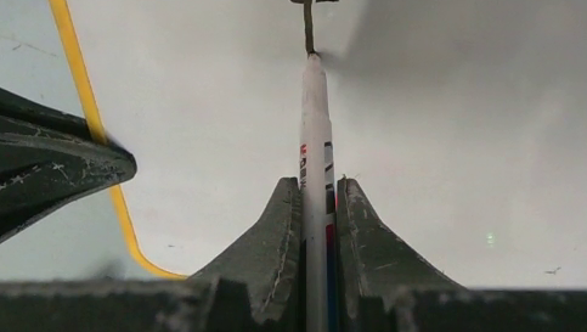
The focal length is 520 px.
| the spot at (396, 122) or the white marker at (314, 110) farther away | spot at (396, 122) |
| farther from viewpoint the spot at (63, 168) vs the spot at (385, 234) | spot at (63, 168) |
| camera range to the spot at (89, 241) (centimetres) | 32 |
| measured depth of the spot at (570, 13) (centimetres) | 15 |
